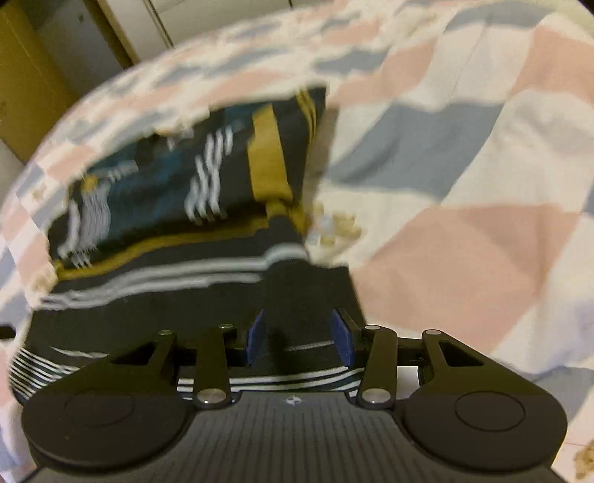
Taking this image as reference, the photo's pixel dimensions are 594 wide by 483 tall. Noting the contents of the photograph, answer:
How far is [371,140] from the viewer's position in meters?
0.280

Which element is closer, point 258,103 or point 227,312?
point 227,312

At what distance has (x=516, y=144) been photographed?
0.174 metres

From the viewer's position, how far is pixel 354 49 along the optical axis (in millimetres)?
422

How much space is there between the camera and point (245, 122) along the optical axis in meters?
0.341

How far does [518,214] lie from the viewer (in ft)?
0.540

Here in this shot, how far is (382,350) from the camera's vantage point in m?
0.079

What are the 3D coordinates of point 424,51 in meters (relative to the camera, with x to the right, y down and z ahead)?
(0.173, -0.264, 0.262)

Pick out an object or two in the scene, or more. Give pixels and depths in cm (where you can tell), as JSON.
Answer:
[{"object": "bedspread", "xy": [464, 223], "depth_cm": 19.7}, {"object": "wooden panel", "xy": [33, 74]}]

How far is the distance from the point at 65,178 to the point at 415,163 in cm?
74.4

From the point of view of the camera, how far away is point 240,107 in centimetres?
37.0

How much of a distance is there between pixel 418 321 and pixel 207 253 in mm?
189

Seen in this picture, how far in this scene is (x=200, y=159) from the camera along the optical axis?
12.19 inches

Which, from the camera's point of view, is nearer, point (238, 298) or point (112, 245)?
point (238, 298)

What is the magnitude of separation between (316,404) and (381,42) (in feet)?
1.896

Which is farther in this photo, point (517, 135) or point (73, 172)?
point (73, 172)

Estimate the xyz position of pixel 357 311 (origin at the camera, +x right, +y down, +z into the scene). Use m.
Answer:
(0.046, 0.042, 0.190)

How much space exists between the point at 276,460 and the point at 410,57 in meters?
0.422
